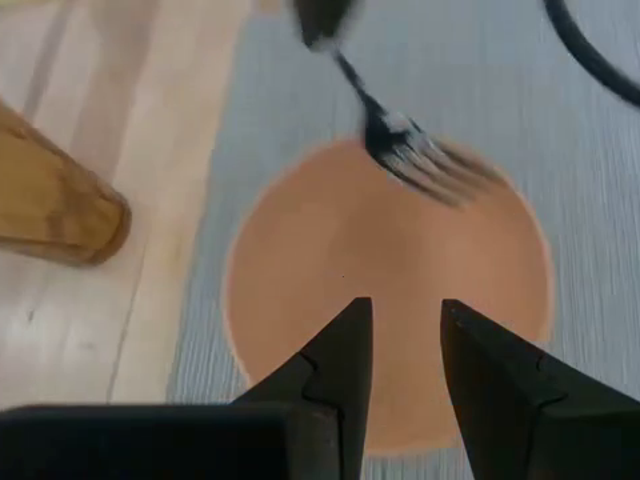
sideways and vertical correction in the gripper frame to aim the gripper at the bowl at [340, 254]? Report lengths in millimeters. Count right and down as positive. -27, 46
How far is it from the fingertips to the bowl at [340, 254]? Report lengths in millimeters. 163
